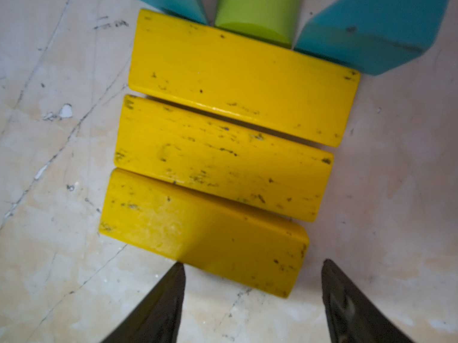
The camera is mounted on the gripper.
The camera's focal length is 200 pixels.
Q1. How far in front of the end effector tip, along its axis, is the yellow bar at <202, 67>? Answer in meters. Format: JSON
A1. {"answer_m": 0.025}

